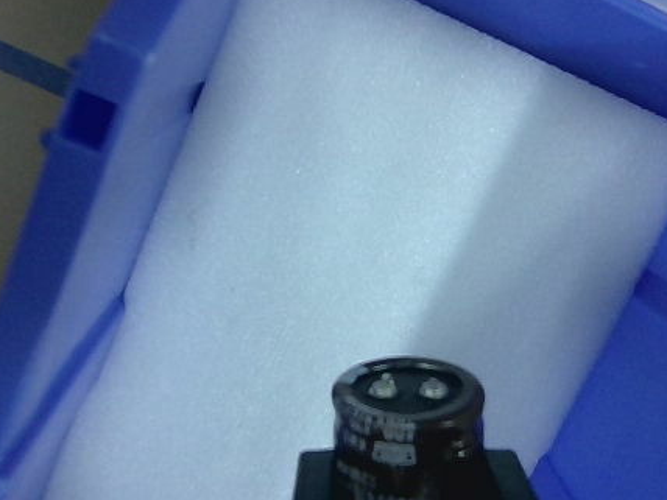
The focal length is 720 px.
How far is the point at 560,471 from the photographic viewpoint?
31.4 cm

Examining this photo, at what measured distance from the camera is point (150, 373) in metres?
0.306

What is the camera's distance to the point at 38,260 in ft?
0.620

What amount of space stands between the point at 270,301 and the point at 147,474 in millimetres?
95

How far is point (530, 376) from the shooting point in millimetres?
313

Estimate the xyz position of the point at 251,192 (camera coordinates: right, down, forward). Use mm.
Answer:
(-32, -23, 285)

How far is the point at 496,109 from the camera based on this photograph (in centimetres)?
28.0

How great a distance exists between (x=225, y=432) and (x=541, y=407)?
0.138 metres

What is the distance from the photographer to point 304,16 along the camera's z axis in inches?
10.62

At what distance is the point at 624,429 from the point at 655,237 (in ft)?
0.262

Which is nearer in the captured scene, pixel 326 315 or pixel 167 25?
pixel 167 25

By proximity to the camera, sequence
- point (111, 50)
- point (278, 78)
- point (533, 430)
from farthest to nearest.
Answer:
1. point (533, 430)
2. point (278, 78)
3. point (111, 50)

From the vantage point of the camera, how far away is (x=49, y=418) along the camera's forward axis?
0.801ft

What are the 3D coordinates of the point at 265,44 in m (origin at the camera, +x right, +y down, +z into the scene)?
(-0.026, -0.079, 0.273)

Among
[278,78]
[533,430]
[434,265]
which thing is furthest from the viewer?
[533,430]

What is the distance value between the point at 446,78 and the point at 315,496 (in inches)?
7.17

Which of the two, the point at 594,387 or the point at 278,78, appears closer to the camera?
the point at 278,78

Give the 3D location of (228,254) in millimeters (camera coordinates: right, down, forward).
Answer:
(-42, 2, 292)

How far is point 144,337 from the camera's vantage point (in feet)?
0.994

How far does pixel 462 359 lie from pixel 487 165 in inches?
3.28

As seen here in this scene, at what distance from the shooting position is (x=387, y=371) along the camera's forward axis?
0.156 meters

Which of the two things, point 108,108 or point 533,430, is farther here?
point 533,430

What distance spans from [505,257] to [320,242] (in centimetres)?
7.7
